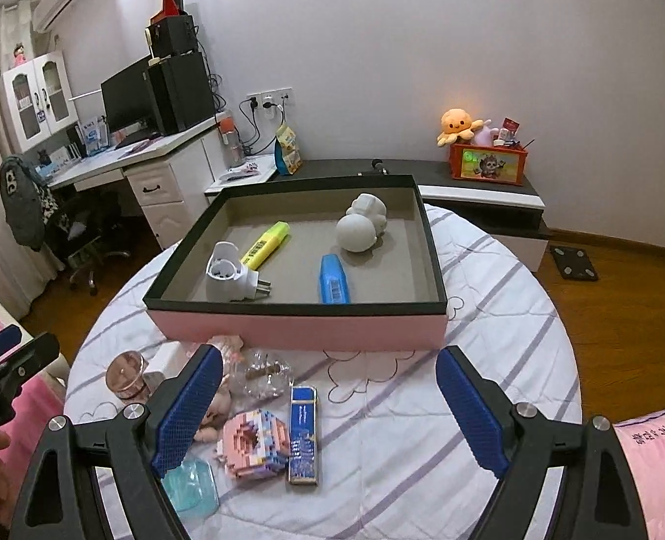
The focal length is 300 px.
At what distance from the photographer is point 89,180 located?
1165mm

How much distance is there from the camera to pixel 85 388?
234mm

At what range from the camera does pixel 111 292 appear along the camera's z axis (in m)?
1.490

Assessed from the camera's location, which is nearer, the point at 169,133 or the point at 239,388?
the point at 239,388

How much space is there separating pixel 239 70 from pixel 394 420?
1.580 meters

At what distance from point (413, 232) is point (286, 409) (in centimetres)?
26.2

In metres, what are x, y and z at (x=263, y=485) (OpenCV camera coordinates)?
(-0.049, 0.155, 0.173)

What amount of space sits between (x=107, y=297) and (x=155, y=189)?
2.802 ft

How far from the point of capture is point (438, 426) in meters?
0.194

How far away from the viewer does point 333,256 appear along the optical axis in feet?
1.074

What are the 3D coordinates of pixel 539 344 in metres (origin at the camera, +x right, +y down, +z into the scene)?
(0.192, 0.069, 0.227)

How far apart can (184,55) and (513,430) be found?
1.568 metres

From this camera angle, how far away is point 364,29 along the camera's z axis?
0.994 metres

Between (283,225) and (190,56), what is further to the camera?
(190,56)

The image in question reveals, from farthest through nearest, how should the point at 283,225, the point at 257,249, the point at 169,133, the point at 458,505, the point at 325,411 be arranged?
the point at 169,133, the point at 283,225, the point at 257,249, the point at 325,411, the point at 458,505

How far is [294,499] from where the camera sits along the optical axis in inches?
6.47

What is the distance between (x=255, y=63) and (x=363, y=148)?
692 millimetres

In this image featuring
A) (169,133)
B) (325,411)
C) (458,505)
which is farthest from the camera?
(169,133)

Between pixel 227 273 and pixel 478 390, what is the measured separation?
0.279 meters

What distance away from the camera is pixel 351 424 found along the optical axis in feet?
0.680

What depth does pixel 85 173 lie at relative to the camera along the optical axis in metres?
1.144

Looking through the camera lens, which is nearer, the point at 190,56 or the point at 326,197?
the point at 326,197

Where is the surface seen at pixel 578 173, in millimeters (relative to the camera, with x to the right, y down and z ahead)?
(1271, -496, 1117)
